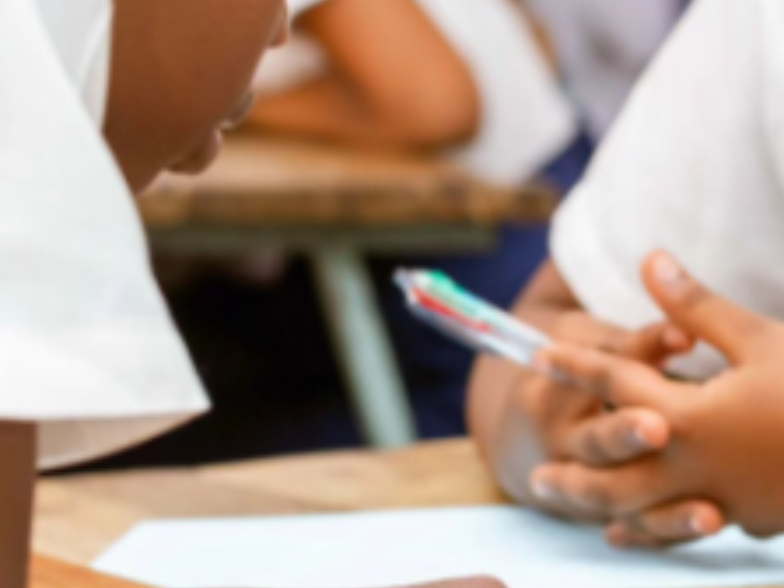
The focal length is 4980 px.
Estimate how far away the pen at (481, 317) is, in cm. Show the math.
Edge pixels: (394, 272), (535, 357)
Actual size across the line of sight: about 5.4 cm
Apparent size = sqrt((535 - 394)^2 + (357 - 272)^2) = 165 px
Distance from the camera = focal length * actual size / apparent size = 4980 * 5.4 / 165 = 163.0 cm
